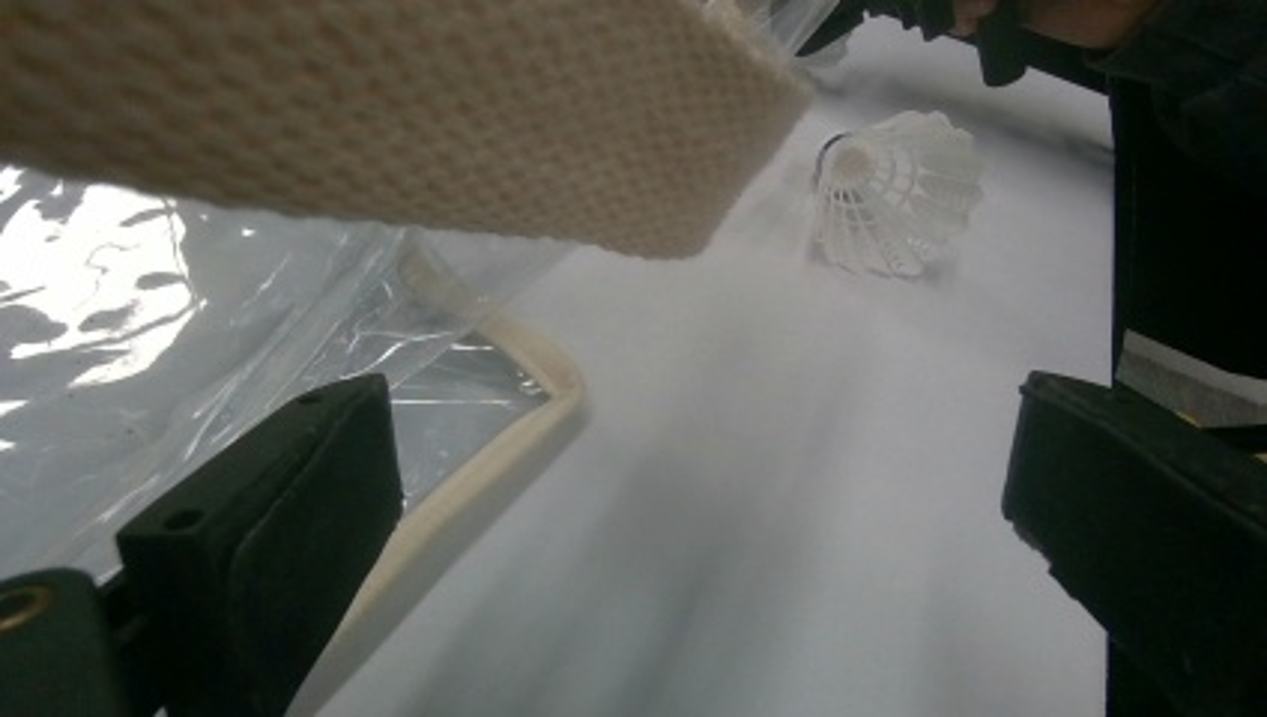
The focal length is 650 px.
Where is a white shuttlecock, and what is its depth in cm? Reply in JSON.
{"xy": [900, 171], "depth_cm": 27.0}
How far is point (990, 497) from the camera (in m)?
0.188
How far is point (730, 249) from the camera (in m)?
0.252
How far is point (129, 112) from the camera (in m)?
0.033
